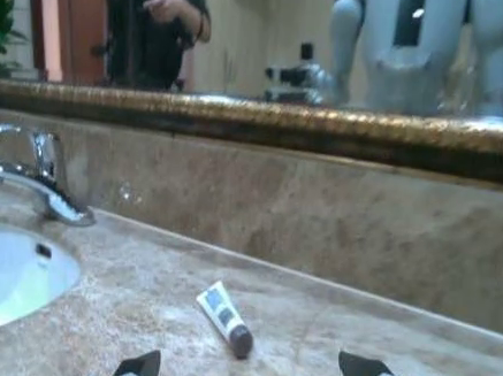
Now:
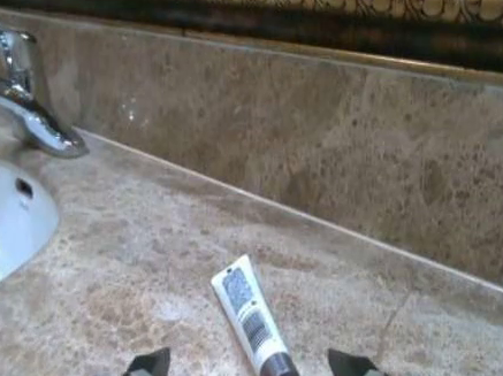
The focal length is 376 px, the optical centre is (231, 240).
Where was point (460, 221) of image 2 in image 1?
[361, 258]
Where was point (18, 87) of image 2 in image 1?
[46, 174]
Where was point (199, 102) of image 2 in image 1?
[184, 184]
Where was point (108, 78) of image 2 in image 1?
[113, 167]
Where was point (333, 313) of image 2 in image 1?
[277, 314]
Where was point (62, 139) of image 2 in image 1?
[77, 212]
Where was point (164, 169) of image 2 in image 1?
[157, 234]
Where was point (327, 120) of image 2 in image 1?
[274, 194]
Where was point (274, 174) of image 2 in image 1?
[239, 233]
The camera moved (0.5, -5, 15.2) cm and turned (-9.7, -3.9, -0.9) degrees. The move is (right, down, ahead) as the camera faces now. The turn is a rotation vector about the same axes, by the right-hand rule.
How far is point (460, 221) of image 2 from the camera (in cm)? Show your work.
In image 1: (361, 258)
Lens distortion: small
Without the rotation = (361, 258) rotated by (9.7, 3.9, 0.9) degrees = (392, 196)
Shift in x = 392 - 460 = -68 px
Pixels from centre = 392 - 231 = 161 px
Depth = (focal length · move right - pixels from centre · move ahead) / shift = (376 · 0.5 - 161 · 15.2) / (-68) = (188 - 2447.2) / (-68) = -2259.2 / (-68) = 33.2 cm
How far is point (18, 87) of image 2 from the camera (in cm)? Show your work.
In image 1: (46, 174)
Lens distortion: small, but non-square pixels can throw off triangulation
Estimated depth ≈ 48.9 cm
